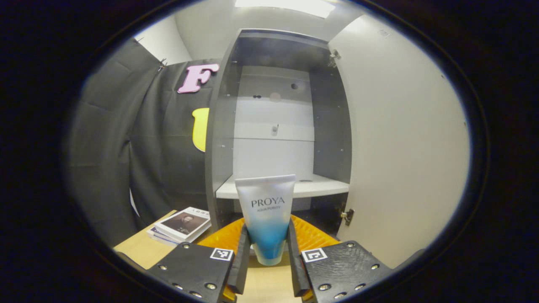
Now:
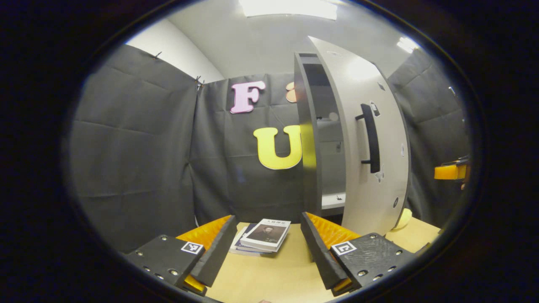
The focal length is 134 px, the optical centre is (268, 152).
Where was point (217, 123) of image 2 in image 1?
[163, 102]
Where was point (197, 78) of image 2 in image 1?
[162, 60]
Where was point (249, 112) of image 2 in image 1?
[194, 93]
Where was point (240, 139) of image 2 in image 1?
[178, 119]
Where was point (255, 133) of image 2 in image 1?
[194, 113]
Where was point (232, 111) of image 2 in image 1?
[179, 91]
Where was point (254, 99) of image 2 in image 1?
[203, 80]
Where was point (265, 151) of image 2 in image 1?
[199, 132]
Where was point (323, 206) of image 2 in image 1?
[217, 194]
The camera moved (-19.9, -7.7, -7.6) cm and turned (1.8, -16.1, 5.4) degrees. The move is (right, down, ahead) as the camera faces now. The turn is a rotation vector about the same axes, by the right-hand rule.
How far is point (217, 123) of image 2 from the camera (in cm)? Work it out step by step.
In image 1: (163, 102)
Lens distortion: too large to triangulate
Depth ≈ 100.4 cm
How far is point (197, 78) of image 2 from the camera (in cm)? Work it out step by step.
In image 1: (162, 60)
Lens distortion: too large to triangulate
Depth ≈ 106.9 cm
